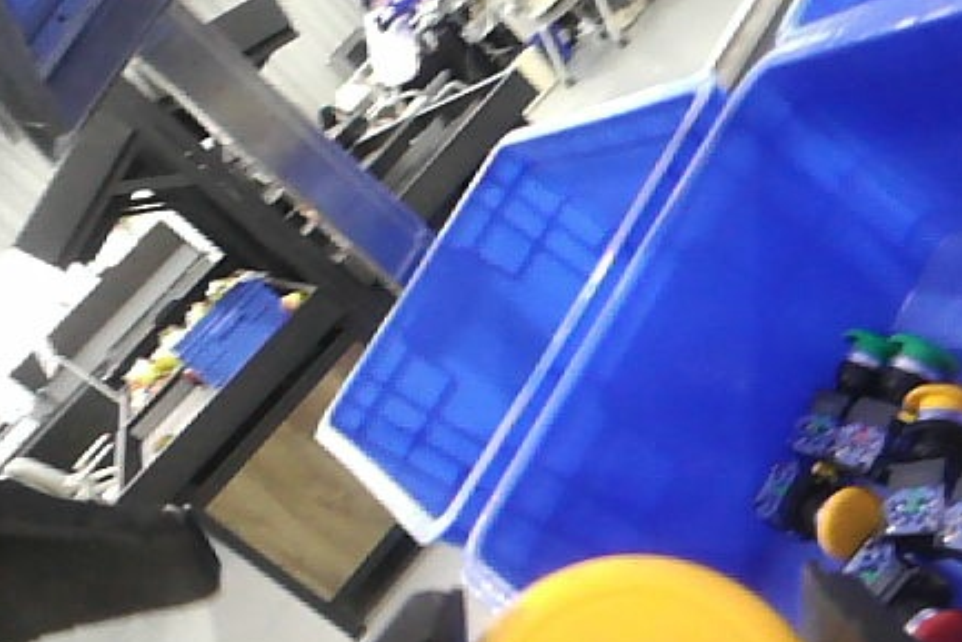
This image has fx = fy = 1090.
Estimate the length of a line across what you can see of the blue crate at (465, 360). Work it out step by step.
True span ≈ 31.8 cm
Opposite edges: (382, 499), (615, 105)
Apparent span = √((615 − 382)² + (499 − 105)²) = 458 px
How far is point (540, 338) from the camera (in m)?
1.025
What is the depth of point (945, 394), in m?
0.535
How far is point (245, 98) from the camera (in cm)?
93.4
